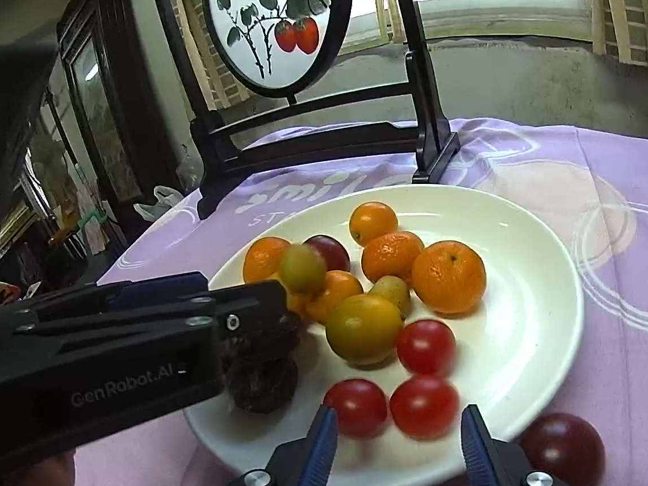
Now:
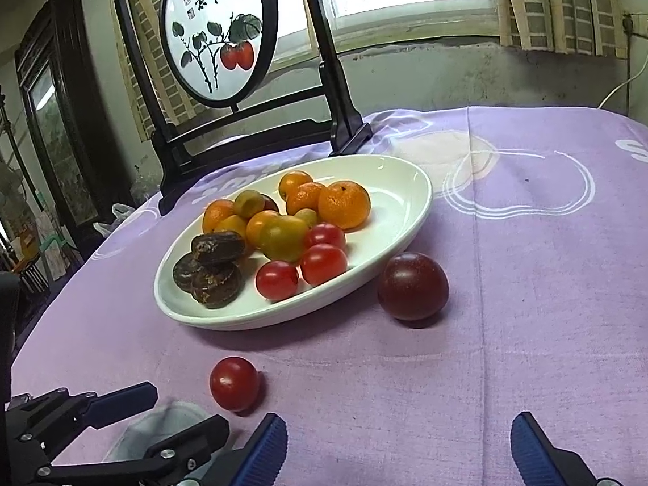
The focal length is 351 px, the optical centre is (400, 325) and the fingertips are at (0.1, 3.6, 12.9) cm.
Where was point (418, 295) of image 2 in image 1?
[569, 469]
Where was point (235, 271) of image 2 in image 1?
[290, 367]
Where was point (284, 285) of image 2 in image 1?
[369, 424]
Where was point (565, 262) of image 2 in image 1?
out of view
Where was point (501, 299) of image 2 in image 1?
out of view
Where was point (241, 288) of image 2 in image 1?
[297, 386]
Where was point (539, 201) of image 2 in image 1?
out of view
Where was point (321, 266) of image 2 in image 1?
[426, 414]
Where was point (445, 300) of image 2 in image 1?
[600, 479]
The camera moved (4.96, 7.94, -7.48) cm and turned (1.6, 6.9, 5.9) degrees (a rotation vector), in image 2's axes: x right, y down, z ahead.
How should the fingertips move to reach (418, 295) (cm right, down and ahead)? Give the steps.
In image 1: (569, 469)
Lens distortion: too large to triangulate
Estimated depth ≈ 19.4 cm
Right of the camera = (x - centre x) * depth / focal length = (418 - 400) * 19.4 / 351 = 1.0 cm
Down from the camera = (y - centre y) * depth / focal length = (295 - 325) * 19.4 / 351 = -1.7 cm
From the fingertips = (right, down, depth) - fingertips = (1.0, -1.7, 19.4) - (0.1, 3.6, 12.9) = (0.9, -5.3, 6.5) cm
Between the fingers? no
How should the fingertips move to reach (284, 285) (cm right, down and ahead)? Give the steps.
In image 1: (369, 424)
Lens distortion: small
With the camera's turn undone = (369, 424) rotated by (-1.6, -6.9, -5.9) degrees = (337, 441)
Parallax in y = 441 - 285 = 156 px
Pixels from centre = 441 - 325 = 116 px
Depth = (focal length * move down - pixels from centre * move ahead) / parallax = (351 * 7.94 - 116 * (-7.48)) / 156 = (2786.94 - (-867.68)) / 156 = 3654.62 / 156 = 23.4 cm
Right of the camera ≈ -8.1 cm
Down from the camera ≈ -2.8 cm
From the fingertips = (right, down, depth) - fingertips = (-8.1, -2.8, 23.4) - (0.1, 3.6, 12.9) = (-8.2, -6.4, 10.5) cm
Between the fingers? no
